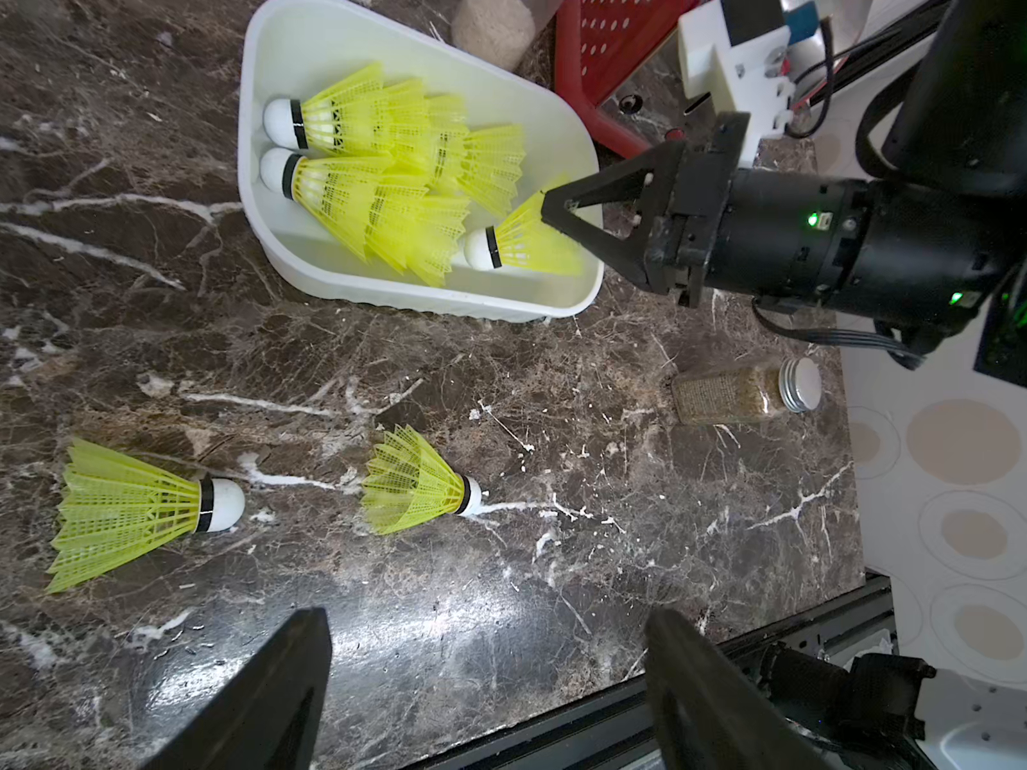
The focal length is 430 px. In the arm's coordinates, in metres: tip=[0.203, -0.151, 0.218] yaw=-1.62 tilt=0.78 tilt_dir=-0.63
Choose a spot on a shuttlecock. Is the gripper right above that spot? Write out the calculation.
Shuttlecock: pixel (403, 461)
Spot straight below the gripper: (329, 517)
Offset right in the picture: about 0.047 m
Offset up in the picture: about 0.034 m
Picture right, in the arm's axes = (cos(yaw), sin(yaw)) = (cos(-1.62), sin(-1.62)) = (-0.049, -0.999)
Picture up, in the arm's axes = (-sin(yaw), cos(yaw)) = (0.999, -0.049)
Move = offset right * picture right + offset up * picture up = 0.047 * (-0.049, -0.999) + 0.034 * (0.999, -0.049) = (0.032, -0.049) m
Goal = tip + move = (0.203, -0.151) + (0.032, -0.049) = (0.235, -0.200) m
Distance to move = sqrt(0.032^2 + (-0.049)^2) = 0.059 m
Lined up (within 0.02 m)? 0.059 >= 0.02, so no
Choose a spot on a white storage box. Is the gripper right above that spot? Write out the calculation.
White storage box: pixel (313, 41)
Spot straight below the gripper: (329, 517)
Offset right in the picture: about -0.030 m
Offset up in the picture: about 0.270 m
Picture right, in the arm's axes = (cos(yaw), sin(yaw)) = (cos(-1.62), sin(-1.62)) = (-0.049, -0.999)
Picture up, in the arm's axes = (-sin(yaw), cos(yaw)) = (0.999, -0.049)
Move = offset right * picture right + offset up * picture up = -0.030 * (-0.049, -0.999) + 0.270 * (0.999, -0.049) = (0.271, 0.017) m
Goal = tip + move = (0.203, -0.151) + (0.271, 0.017) = (0.474, -0.134) m
Distance to move = sqrt(0.271^2 + 0.017^2) = 0.272 m
Lined up (within 0.02 m)? 0.272 >= 0.02, so no
